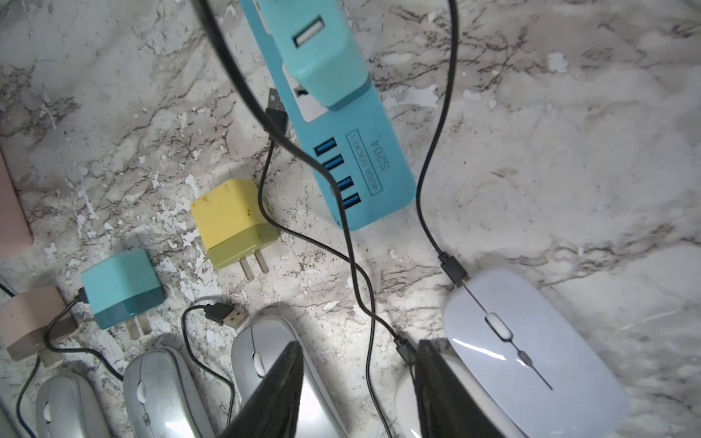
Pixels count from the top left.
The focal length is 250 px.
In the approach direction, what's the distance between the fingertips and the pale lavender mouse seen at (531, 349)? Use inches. I'd say 1.2 in.
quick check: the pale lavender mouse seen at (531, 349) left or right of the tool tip The pale lavender mouse seen at (531, 349)? right.
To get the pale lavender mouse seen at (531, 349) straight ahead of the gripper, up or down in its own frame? It's down in the gripper's frame.
